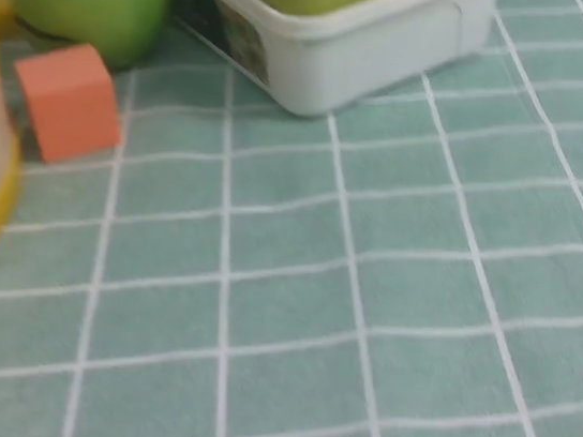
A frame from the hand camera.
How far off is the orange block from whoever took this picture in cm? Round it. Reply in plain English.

The orange block is at a depth of 41 cm.

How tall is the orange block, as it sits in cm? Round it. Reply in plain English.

As it sits, the orange block is 4 cm tall.

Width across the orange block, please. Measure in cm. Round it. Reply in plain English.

The breadth of the orange block is about 4 cm.

